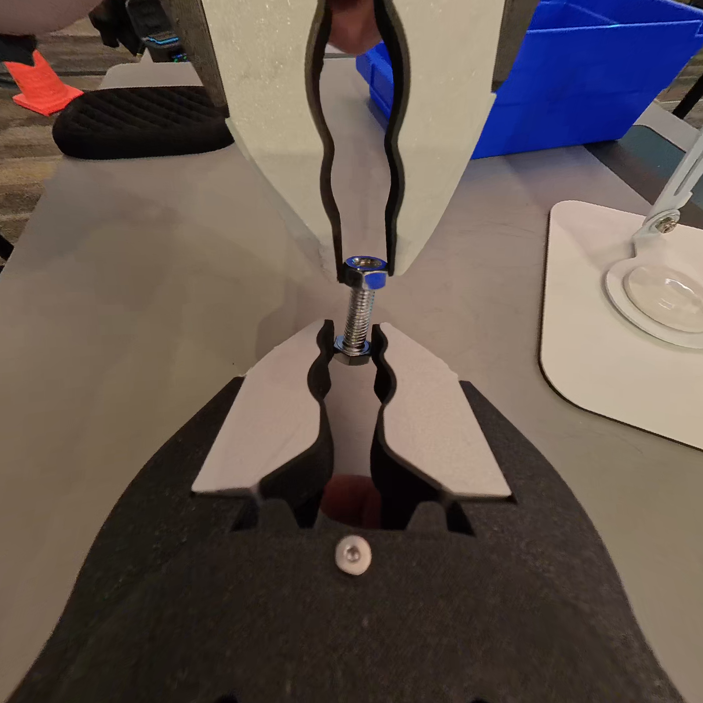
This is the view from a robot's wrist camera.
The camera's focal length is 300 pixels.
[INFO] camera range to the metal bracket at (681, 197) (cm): 23.0
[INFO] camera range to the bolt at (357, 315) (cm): 11.7
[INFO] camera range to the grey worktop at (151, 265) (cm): 23.1
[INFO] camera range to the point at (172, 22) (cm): 6.7
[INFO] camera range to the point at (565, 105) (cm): 30.0
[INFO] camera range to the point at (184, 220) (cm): 25.9
